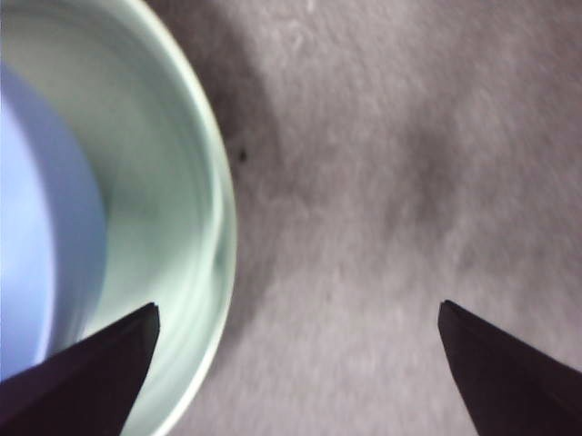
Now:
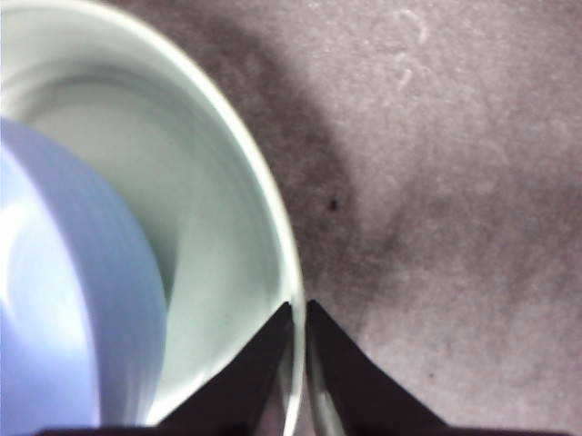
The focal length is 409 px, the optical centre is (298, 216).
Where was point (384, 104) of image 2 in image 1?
[281, 65]
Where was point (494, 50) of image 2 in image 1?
[367, 21]
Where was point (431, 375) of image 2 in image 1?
[329, 295]
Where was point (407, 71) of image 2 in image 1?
[299, 37]
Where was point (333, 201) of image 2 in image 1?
[242, 152]
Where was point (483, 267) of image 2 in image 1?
[365, 201]
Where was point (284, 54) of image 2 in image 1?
[192, 20]
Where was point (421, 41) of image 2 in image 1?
[309, 11]
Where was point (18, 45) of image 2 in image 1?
out of view
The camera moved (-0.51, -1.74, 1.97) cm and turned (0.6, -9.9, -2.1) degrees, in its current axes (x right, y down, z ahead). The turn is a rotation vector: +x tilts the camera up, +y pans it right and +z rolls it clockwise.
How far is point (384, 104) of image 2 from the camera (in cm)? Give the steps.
Same point in image 1: (281, 65)
Lens distortion: small
Without the rotation = (281, 65) rotated by (-0.6, 9.9, 2.1) degrees = (357, 69)
Parallax in y = 69 − 104 = -35 px
Pixels from centre = 69 − 216 = -147 px
Depth = (focal length × move down − pixels from centre × move ahead) ÷ parallax = (409 × (-1.74) − (-147) × 1.97) ÷ (-35) = (-711.66 − (-289.59)) ÷ (-35) = -422.07 ÷ (-35) = 12.1 cm
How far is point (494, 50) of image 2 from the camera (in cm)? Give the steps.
Same point in image 1: (367, 21)
Lens distortion: small
Without the rotation = (367, 21) rotated by (-0.6, 9.9, 2.1) degrees = (450, 21)
Parallax in x = 450 − 494 = -44 px
Pixels from centre = 450 − 298 = 152 px
Depth = (focal length × move right − pixels from centre × move ahead) ÷ parallax = (409 × (-0.51) − 152 × 1.97) ÷ (-44) = (-208.59 − 299.44) ÷ (-44) = -508.03 ÷ (-44) = 11.5 cm
